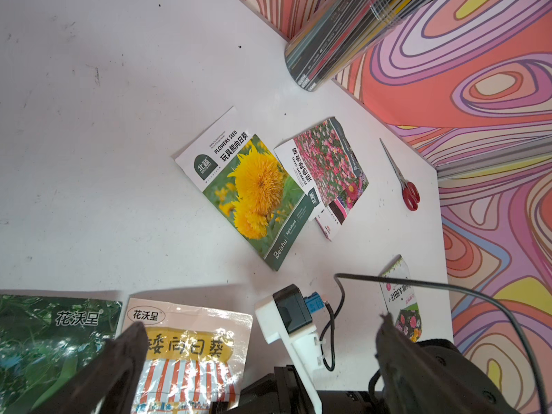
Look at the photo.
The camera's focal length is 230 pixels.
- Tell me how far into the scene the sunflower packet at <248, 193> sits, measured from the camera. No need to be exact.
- ~11 in
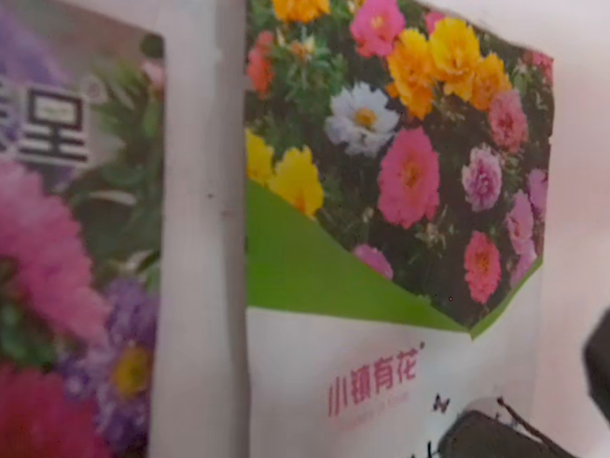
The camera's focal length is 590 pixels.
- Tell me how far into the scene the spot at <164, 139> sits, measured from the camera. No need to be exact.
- ~4 in
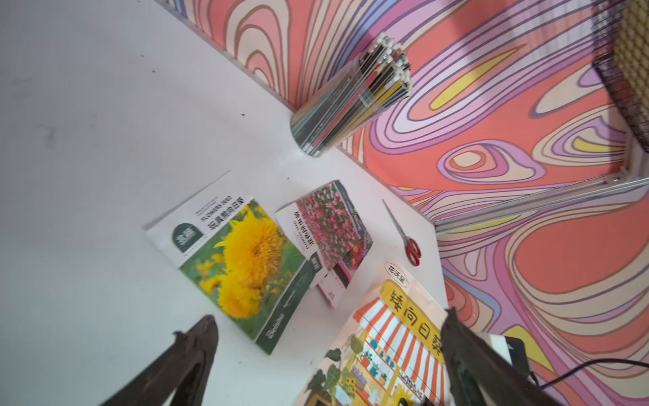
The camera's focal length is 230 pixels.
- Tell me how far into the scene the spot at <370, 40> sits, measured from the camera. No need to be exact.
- ~14 in
